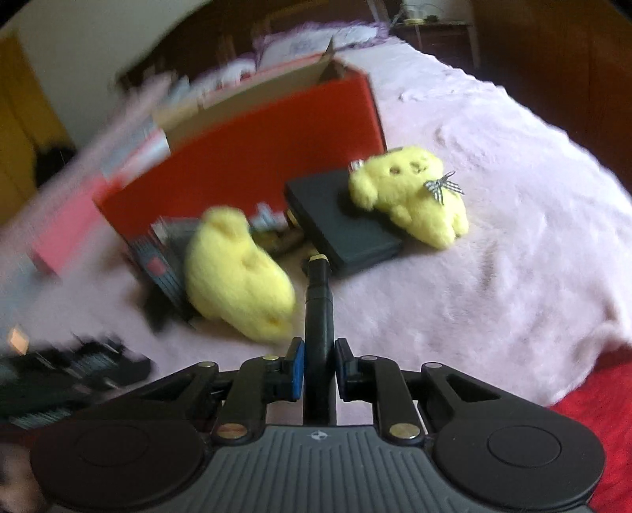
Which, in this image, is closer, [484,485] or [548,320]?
[484,485]

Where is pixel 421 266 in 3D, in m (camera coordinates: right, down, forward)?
(0.078, -0.006, 0.216)

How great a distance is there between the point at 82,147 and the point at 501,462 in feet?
10.862

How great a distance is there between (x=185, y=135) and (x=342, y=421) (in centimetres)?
50.6

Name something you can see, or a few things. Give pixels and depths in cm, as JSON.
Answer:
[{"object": "pink bed cover", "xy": [493, 276], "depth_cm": 18.7}, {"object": "slim black pen", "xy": [318, 311], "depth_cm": 14.8}, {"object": "flat black case", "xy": [340, 221], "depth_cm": 22.3}]

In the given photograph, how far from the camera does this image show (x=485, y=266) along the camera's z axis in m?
0.195

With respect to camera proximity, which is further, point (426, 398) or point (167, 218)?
point (167, 218)

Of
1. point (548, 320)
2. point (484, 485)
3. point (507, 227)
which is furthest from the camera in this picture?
point (507, 227)

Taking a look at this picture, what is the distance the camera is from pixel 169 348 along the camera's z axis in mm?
242

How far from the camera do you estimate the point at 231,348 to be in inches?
8.74

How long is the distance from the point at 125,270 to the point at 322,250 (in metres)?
0.316

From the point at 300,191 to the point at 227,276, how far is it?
0.314ft

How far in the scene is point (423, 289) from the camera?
203 mm

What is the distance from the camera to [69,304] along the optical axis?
14.70 inches

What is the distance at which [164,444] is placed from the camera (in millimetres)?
47

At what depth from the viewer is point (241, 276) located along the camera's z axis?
0.639 ft

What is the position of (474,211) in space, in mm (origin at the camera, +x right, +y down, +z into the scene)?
(139, -56, 232)

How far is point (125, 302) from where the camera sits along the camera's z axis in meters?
0.311
